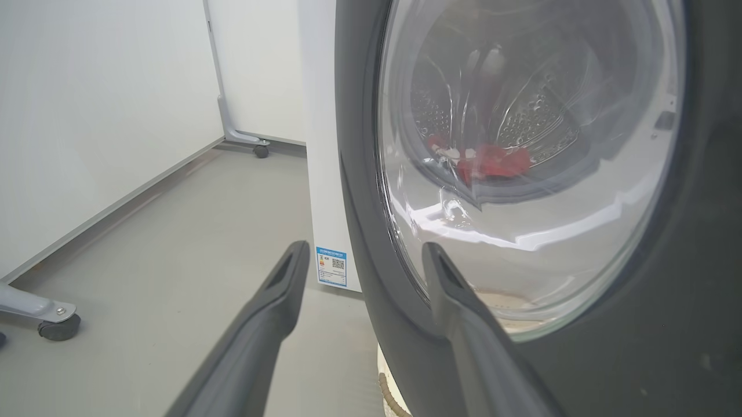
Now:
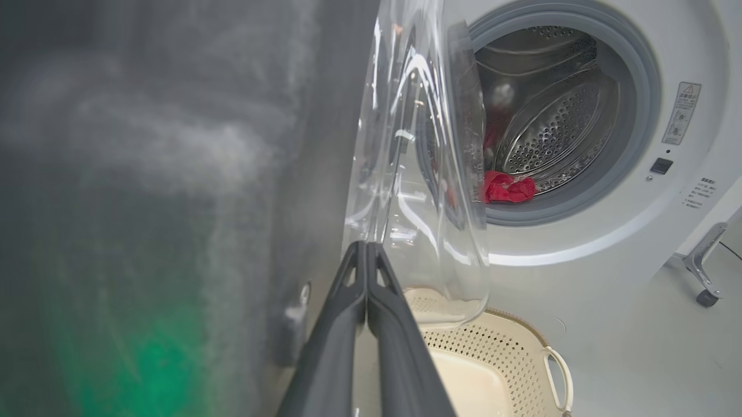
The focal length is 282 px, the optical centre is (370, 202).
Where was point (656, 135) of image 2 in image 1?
[659, 87]
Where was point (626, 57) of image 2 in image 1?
out of view
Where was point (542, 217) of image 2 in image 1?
[539, 191]
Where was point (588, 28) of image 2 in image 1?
out of view
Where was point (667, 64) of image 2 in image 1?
[666, 3]
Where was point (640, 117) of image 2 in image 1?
[640, 67]
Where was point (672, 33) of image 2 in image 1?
out of view
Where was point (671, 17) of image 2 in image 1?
out of view
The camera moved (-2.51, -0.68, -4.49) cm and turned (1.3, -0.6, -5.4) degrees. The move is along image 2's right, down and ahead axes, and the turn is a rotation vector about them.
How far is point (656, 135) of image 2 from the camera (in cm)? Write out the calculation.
Same point in image 1: (659, 87)
Lens distortion: too large to triangulate
Depth by eye ≈ 35.2 cm
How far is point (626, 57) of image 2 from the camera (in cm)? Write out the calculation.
Same point in image 1: out of view, so can't triangulate
Depth by eye ≈ 31.8 cm
